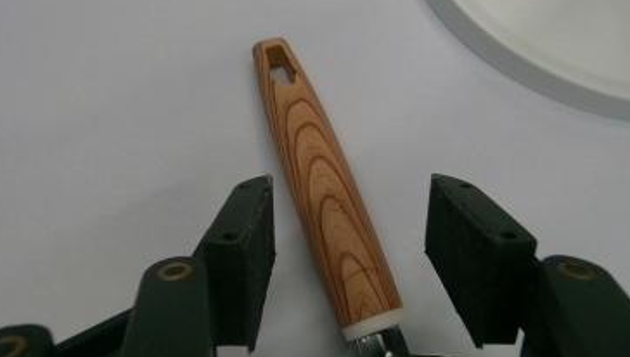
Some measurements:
What's the range from the camera to pixel (457, 54)? (Unit: mm) Answer: 215mm
Point to the wooden handle, then give the depth in mm. Answer: (327, 201), 149mm
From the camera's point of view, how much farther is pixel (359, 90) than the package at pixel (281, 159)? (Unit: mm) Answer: no package visible
